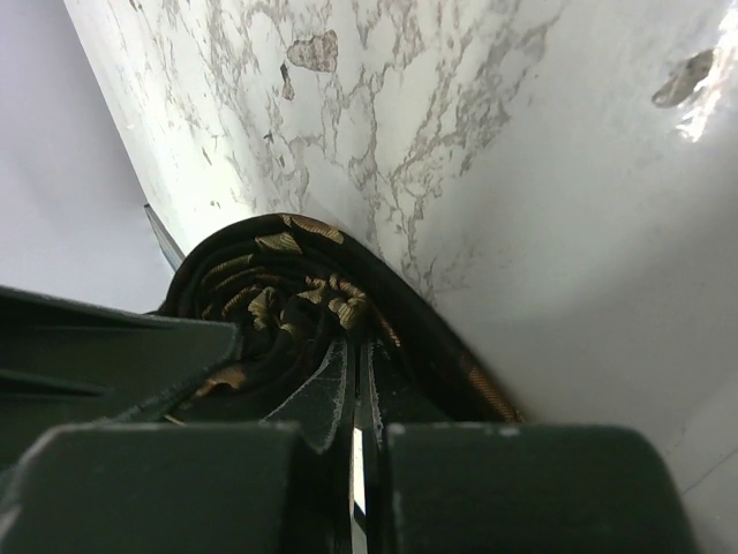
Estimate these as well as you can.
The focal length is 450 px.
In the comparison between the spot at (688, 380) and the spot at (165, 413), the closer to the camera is the spot at (688, 380).
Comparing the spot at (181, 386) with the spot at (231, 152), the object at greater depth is the spot at (231, 152).
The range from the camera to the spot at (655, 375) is 7.1 centimeters.
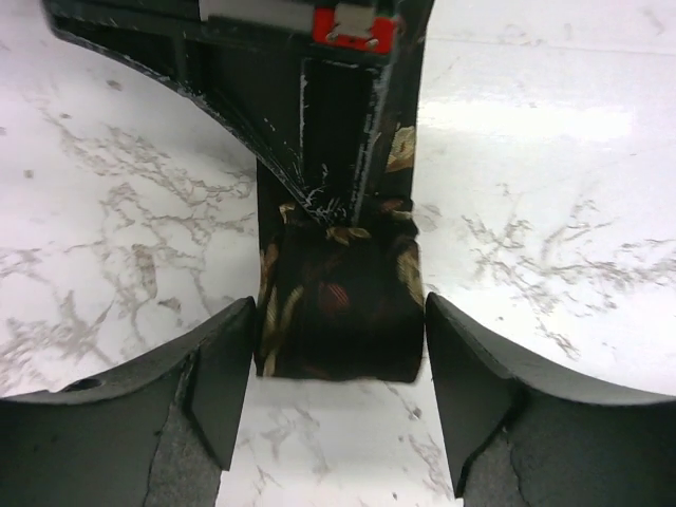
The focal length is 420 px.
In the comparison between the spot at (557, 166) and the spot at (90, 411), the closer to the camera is the spot at (90, 411).
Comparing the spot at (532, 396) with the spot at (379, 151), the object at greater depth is the spot at (379, 151).
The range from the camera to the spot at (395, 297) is 14.3 centimeters.
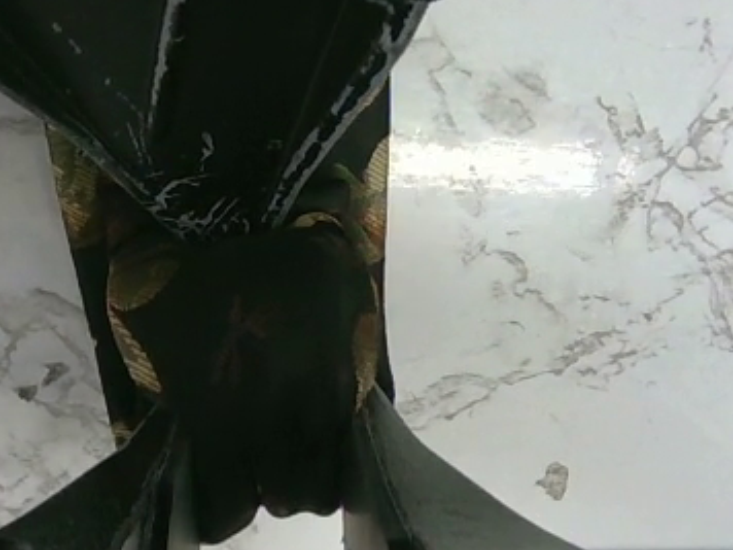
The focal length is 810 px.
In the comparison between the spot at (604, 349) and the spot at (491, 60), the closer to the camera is the spot at (491, 60).
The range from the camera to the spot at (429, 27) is 15.2 centimeters.
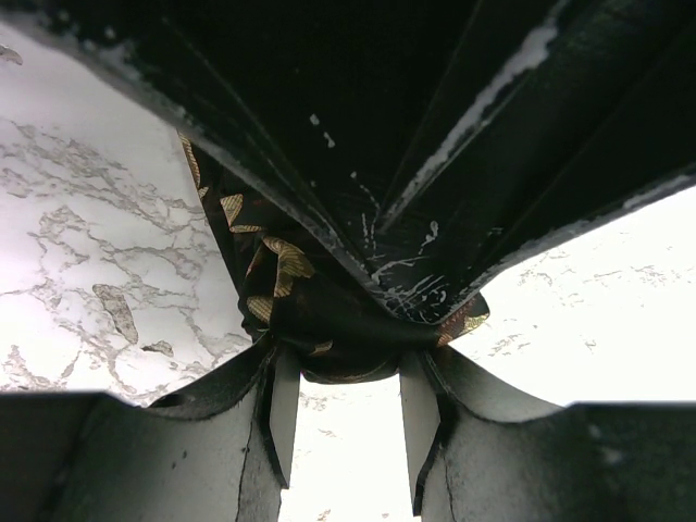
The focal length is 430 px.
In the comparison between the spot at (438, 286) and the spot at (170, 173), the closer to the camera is the spot at (438, 286).
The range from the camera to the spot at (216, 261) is 15.4 centimeters.
